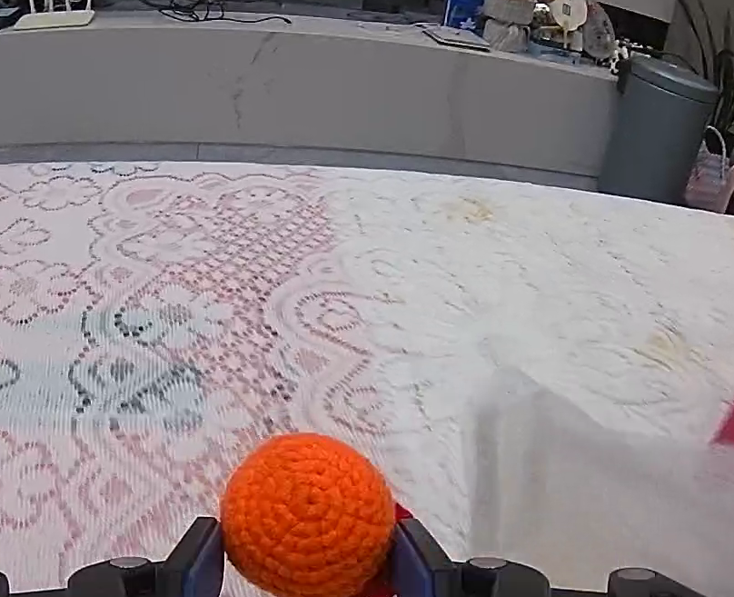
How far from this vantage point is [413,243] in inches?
17.26

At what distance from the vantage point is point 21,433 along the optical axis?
0.251 meters

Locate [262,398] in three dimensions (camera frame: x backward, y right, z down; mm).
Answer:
(-293, -46, 44)

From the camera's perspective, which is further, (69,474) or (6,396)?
(6,396)

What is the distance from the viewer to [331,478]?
5.22 inches

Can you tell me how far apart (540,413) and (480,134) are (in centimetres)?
147.9

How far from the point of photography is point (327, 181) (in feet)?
1.661

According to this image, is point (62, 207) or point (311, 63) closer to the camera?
point (62, 207)

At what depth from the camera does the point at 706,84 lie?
1515 millimetres

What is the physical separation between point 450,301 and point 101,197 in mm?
245

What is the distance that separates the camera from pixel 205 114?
154.7cm

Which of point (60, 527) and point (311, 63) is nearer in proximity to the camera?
point (60, 527)

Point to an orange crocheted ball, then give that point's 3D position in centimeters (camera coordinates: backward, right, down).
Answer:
(307, 517), at (-12.8, -1.1, 4.3)

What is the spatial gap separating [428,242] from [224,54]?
1212mm

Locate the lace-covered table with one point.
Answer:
(133, 331)

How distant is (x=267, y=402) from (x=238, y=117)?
4.553ft

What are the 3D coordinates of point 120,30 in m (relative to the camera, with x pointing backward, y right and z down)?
(-1.393, -0.544, -0.624)

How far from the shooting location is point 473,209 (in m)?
0.504

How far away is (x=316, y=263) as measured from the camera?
396 millimetres
